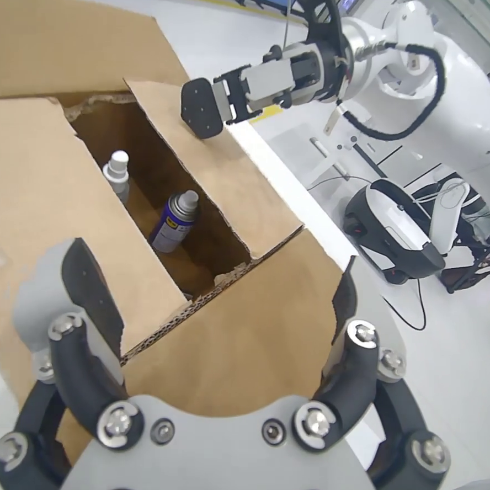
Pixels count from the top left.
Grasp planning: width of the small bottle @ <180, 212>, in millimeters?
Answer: about 39 millimeters
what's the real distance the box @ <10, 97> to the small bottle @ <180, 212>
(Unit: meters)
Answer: about 0.185 meters
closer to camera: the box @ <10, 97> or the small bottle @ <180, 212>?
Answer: the box
